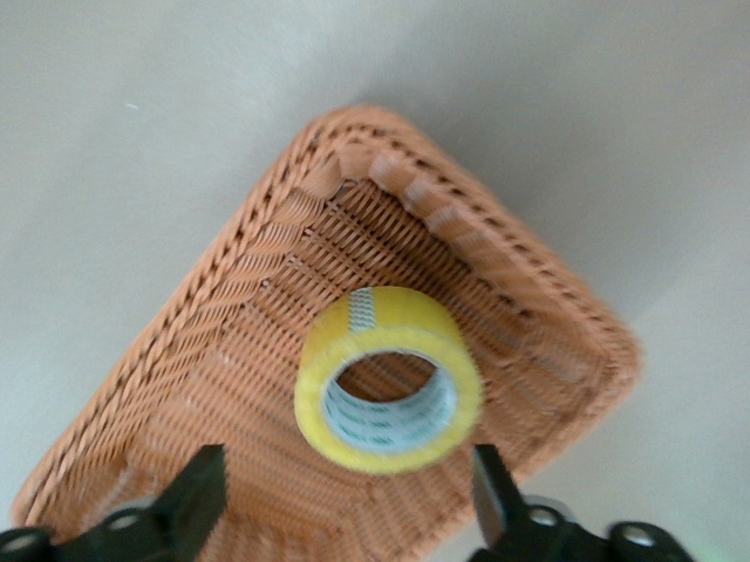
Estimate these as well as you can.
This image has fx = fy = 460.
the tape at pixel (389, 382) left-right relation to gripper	Right.
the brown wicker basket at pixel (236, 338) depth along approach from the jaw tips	137 mm.
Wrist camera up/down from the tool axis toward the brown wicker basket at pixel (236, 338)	Up.
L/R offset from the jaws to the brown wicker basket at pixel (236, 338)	Left: 84 mm.
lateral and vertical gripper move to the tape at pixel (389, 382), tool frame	Right: 18 mm; down: 22 mm.
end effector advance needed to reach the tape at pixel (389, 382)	163 mm.
